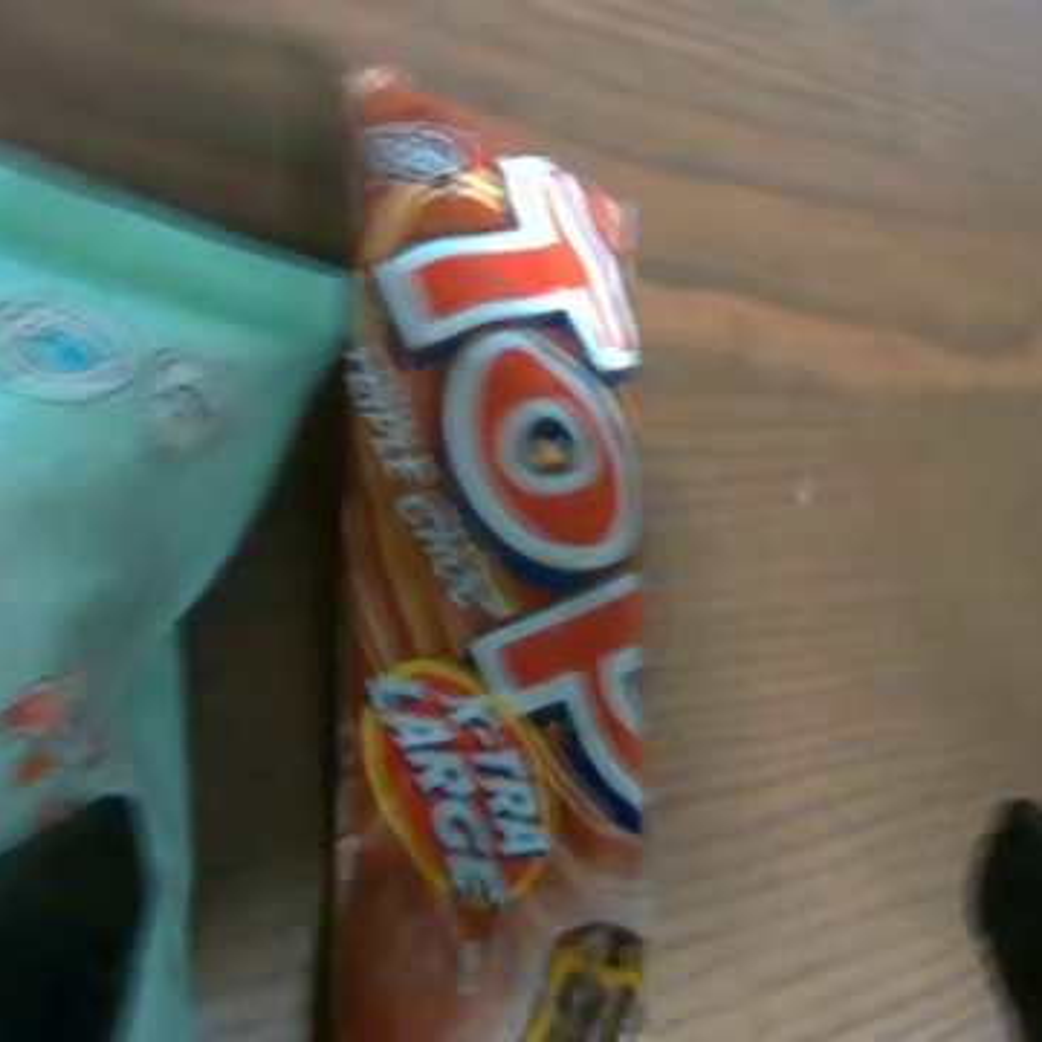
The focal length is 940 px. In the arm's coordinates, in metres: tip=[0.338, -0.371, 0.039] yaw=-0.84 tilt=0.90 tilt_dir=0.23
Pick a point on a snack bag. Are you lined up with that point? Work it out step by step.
Snack bag: at (487, 901)
Where the gripper would land if it went straight down: (424, 845)
Gap right in the image ≈ 0.008 m
Gap up in the image ≈ -0.006 m
Image right, in the arm's axes = (cos(yaw), sin(yaw)) = (cos(-0.84), sin(-0.84)) = (0.667, -0.745)
Image up, in the arm's axes = (-sin(yaw), cos(yaw)) = (0.745, 0.667)
Move = gap right · image right + gap up · image up = 0.008 · (0.667, -0.745) + (-0.006) · (0.745, 0.667) = (0.001, -0.010) m
Target = tip + move = (0.338, -0.371) + (0.001, -0.010) = (0.339, -0.381) m
Length of the move = √(0.001² + (-0.010)²) = 0.010 m
Lined up (within 0.02 m)? 0.010 < 0.02, so yes
